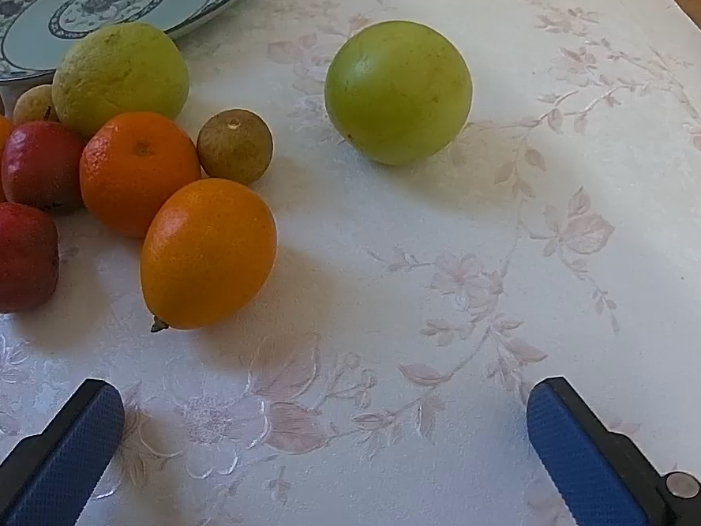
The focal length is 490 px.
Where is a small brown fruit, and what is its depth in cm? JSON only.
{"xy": [236, 143], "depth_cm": 13.6}
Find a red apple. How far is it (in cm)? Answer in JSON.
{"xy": [8, 246], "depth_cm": 11.0}
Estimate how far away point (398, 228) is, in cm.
14.4
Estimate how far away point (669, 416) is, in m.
0.106
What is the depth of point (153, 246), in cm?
11.1
